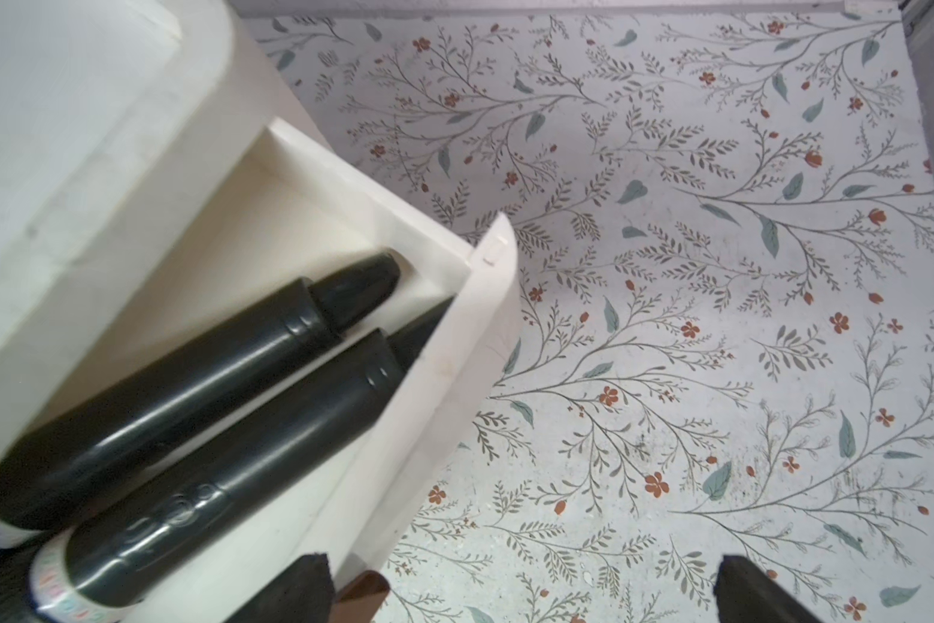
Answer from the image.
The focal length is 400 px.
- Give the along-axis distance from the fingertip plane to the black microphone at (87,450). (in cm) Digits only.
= 5.7
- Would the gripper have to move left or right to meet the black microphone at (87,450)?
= left
